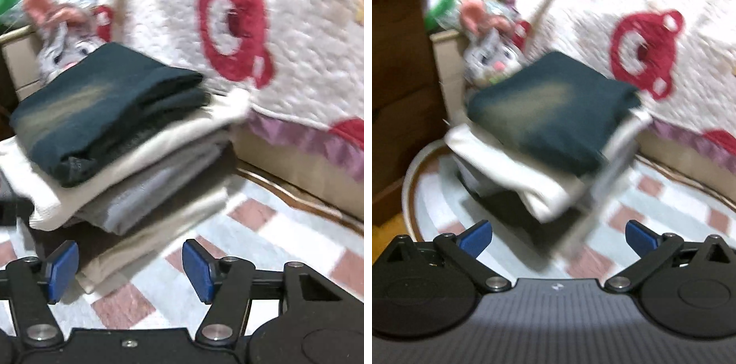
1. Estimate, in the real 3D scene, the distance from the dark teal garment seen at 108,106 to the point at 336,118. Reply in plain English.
Straight line: 0.328 metres.
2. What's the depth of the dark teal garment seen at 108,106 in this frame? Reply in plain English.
It's roughly 0.338 metres from the lens.
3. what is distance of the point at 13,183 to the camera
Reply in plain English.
Somewhere near 0.346 metres.
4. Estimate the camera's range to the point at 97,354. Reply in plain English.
I'd estimate 0.050 metres.
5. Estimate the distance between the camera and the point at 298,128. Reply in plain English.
I'd say 0.457 metres.
